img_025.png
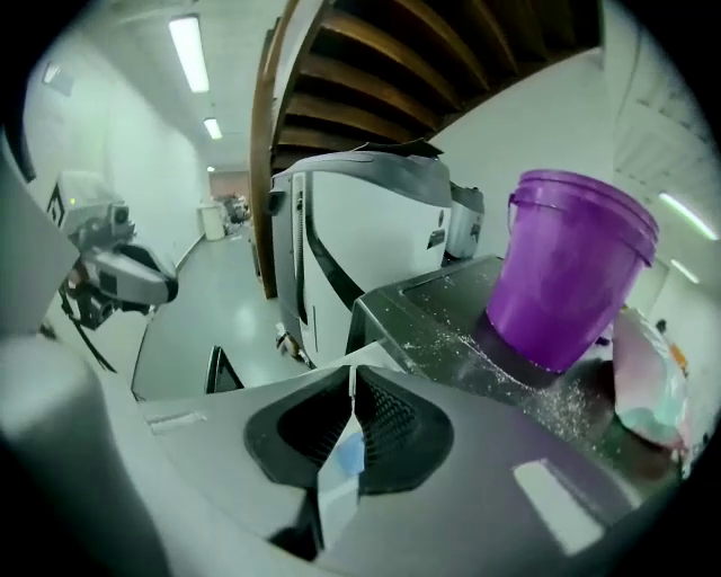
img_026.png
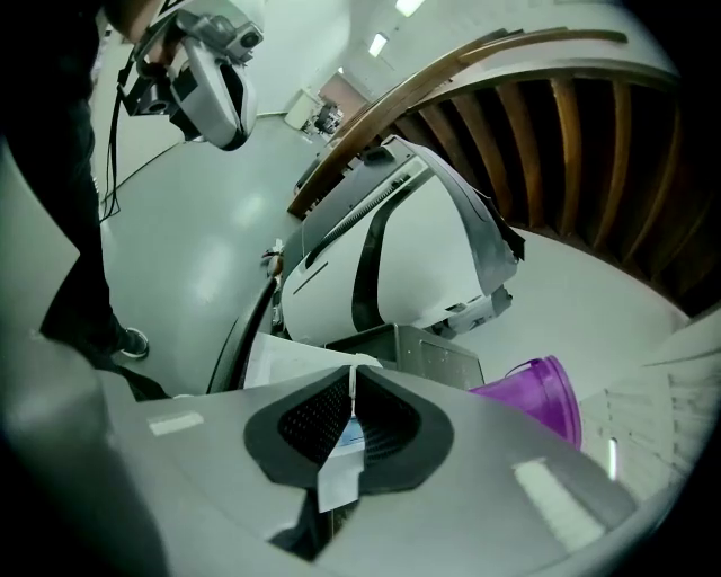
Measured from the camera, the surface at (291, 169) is 1898 mm away.
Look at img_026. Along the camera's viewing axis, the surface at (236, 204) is 1086 mm out.
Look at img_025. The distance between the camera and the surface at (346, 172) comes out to 355 mm.
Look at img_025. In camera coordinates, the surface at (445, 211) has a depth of 488 mm.
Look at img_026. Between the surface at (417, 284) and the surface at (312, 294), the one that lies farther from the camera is the surface at (312, 294).
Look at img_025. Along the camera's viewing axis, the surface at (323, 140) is 1104 mm out.
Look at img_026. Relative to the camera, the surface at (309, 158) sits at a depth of 2487 mm.
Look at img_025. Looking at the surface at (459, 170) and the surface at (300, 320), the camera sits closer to the surface at (300, 320).
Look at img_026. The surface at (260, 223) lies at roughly 1191 mm from the camera.
